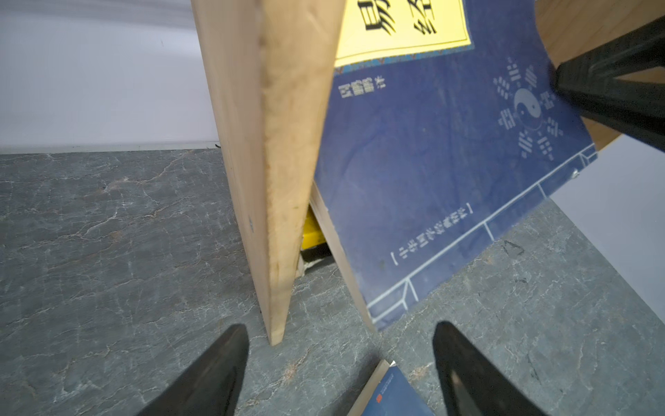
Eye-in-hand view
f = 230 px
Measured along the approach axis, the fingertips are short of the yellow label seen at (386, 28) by 2in.
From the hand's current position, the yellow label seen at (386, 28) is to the right.
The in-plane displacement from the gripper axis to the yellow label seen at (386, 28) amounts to 1in to the right and 4in up.
